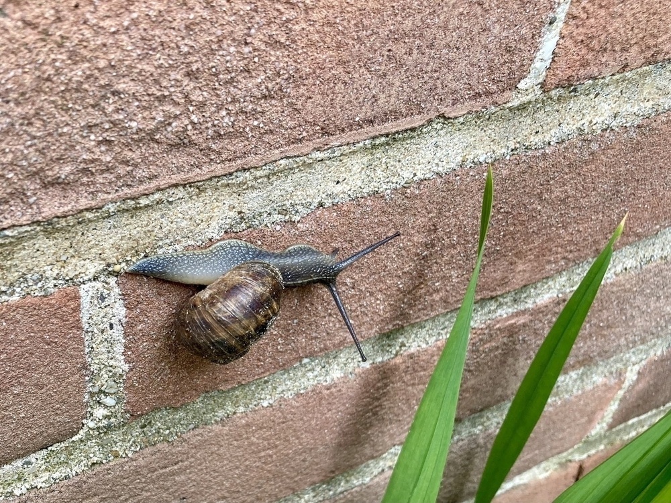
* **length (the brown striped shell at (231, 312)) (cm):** 4
